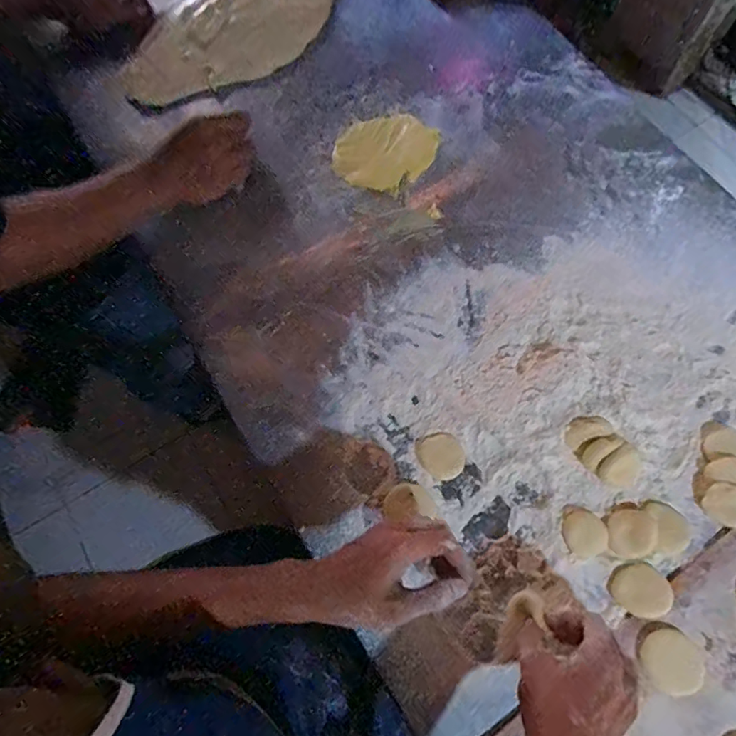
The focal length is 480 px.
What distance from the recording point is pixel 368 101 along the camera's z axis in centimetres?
65.2

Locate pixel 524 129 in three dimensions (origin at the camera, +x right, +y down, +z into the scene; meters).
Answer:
(0.201, -0.306, 0.618)

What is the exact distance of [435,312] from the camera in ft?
1.824

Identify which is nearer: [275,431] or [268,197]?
[275,431]

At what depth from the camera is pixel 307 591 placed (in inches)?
14.71

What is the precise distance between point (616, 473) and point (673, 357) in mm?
153

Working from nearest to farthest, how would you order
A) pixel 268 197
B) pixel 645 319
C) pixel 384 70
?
pixel 645 319 < pixel 268 197 < pixel 384 70

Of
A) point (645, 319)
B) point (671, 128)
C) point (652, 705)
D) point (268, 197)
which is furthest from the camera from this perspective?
point (671, 128)

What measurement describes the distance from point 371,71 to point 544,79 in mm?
233

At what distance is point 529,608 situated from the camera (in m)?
0.440

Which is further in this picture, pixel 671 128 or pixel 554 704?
pixel 671 128

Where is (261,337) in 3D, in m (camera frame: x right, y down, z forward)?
(-0.120, -0.034, 0.542)

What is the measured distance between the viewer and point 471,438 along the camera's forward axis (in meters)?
0.500

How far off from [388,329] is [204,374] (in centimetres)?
20.8

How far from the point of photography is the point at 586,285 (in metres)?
0.557

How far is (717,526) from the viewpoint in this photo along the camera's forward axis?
18.70 inches

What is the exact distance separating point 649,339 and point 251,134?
0.544 metres

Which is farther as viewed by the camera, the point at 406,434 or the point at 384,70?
the point at 384,70

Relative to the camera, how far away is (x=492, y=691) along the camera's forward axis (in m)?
0.441

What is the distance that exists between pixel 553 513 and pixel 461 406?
5.50 inches

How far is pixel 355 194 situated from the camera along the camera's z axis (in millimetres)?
599

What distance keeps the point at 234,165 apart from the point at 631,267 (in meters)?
0.497

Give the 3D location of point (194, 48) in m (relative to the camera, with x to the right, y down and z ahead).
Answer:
(-0.250, -0.461, 0.695)
